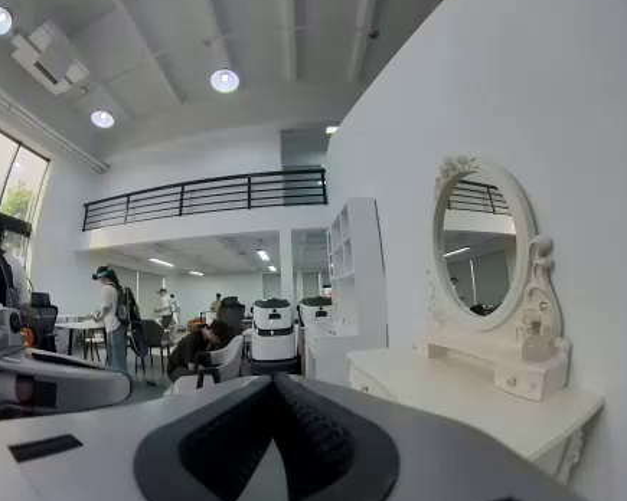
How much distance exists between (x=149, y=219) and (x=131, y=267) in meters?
1.818

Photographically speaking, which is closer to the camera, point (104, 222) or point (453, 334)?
point (453, 334)

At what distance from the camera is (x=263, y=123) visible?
427.0 centimetres

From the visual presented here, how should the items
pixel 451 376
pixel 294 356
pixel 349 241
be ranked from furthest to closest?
pixel 294 356
pixel 349 241
pixel 451 376

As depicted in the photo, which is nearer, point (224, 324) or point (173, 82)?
point (224, 324)

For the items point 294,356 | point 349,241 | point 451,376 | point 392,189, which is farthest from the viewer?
point 294,356

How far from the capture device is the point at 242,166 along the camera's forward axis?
4.052 meters

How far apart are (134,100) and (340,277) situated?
5710 millimetres

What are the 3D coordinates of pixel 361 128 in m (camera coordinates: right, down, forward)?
(0.490, -1.191, 2.039)

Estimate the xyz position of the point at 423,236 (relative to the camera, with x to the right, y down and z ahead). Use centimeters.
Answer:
(60.8, -8.1, 118.6)

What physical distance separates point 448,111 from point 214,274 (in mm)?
5750

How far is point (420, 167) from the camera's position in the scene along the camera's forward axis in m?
1.174

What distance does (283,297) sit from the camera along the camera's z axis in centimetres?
339.0

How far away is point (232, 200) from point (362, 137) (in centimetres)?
264.1

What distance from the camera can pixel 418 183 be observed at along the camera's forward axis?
3.939 ft

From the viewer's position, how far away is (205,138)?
13.388ft

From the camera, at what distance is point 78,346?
6.547 ft

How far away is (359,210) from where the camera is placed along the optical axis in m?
1.819

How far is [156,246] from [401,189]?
14.599ft

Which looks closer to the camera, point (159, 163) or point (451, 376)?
point (451, 376)

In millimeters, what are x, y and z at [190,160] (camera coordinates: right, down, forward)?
(-2465, -1929, 3935)

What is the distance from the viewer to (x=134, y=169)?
3.735 m

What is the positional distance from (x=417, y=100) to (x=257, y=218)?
306.9 cm
